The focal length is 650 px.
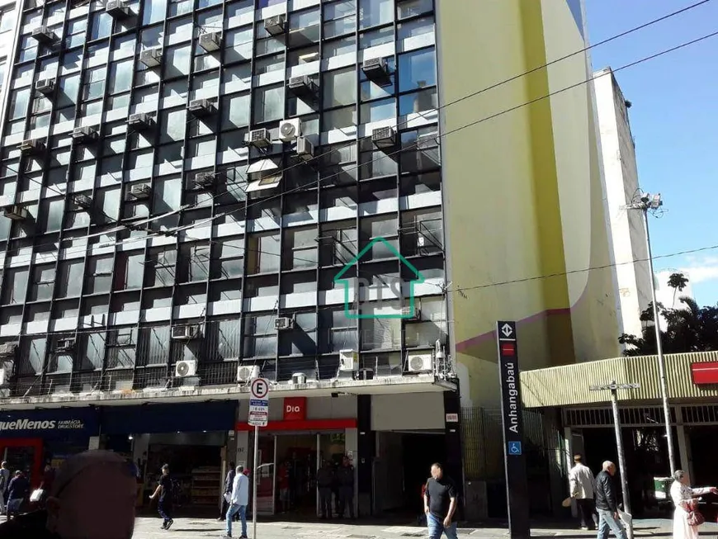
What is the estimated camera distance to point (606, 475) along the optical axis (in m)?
12.0

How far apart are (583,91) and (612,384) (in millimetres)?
27320

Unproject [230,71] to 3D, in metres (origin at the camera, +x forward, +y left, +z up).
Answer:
(26.06, 5.16, 7.96)

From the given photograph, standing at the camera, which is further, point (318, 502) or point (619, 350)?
point (619, 350)

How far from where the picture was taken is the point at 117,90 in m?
28.0

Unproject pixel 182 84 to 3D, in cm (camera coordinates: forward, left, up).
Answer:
(2683, 729, 765)

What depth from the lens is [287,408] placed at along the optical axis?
21.4m

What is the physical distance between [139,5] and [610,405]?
25509 mm

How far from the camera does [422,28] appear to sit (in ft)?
76.1

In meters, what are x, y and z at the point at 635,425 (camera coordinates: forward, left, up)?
(18.88, -8.06, -4.54)

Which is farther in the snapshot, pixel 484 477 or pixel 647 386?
pixel 484 477

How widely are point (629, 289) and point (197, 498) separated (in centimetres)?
3893

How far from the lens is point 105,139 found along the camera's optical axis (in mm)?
27438

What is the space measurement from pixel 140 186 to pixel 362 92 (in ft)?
31.1

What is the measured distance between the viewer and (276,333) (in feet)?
73.5

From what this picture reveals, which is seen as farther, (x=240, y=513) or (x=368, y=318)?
(x=368, y=318)

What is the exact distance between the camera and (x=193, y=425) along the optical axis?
22.6 m

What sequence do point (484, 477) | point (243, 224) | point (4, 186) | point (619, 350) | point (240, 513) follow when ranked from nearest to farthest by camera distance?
1. point (240, 513)
2. point (484, 477)
3. point (243, 224)
4. point (4, 186)
5. point (619, 350)

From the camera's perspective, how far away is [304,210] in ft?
76.2

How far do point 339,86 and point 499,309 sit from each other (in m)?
10.1

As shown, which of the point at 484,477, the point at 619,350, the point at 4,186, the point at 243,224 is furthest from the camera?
the point at 619,350

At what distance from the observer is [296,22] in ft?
83.5

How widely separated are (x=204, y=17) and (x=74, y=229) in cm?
1038
